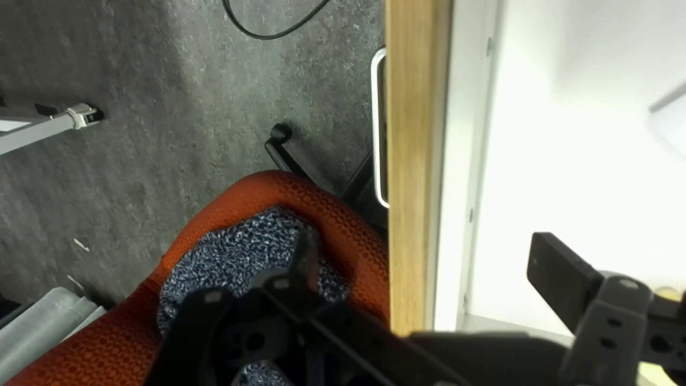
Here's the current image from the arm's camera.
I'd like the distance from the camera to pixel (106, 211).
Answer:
182.1 cm
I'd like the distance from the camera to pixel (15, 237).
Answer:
233.0 cm
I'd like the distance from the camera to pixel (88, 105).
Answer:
151.9 cm
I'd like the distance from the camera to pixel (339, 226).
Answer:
69.7 cm
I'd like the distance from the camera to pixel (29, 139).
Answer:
129.1 cm
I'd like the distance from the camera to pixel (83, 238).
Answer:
202.3 cm
